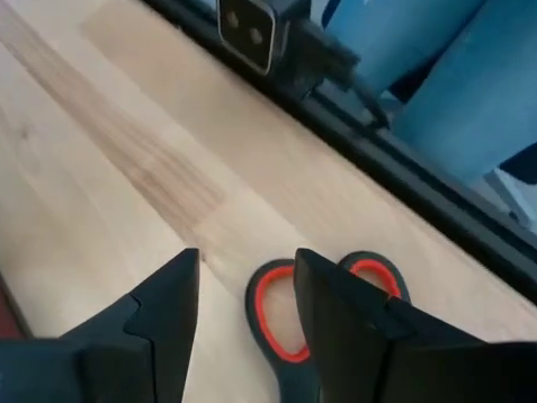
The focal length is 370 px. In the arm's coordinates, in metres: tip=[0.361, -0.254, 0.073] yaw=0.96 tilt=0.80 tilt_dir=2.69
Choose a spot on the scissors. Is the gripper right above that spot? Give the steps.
Scissors: at (291, 364)
Where the gripper would land: (259, 305)
Error right in the picture: about 0.011 m
Error up in the picture: about -0.025 m
Picture right, in the arm's axes = (cos(yaw), sin(yaw)) = (cos(0.96), sin(0.96)) = (0.574, 0.819)
Picture up, in the arm's axes = (-sin(yaw), cos(yaw)) = (-0.819, 0.574)
Move = error right * picture right + error up * picture up = 0.011 * (0.574, 0.819) + (-0.025) * (-0.819, 0.574) = (0.027, -0.005) m
Goal = tip + move = (0.361, -0.254) + (0.027, -0.005) = (0.388, -0.259) m
Length of the move = sqrt(0.027^2 + (-0.005)^2) = 0.027 m
Lined up (within 0.02 m)? 0.027 >= 0.02, so no
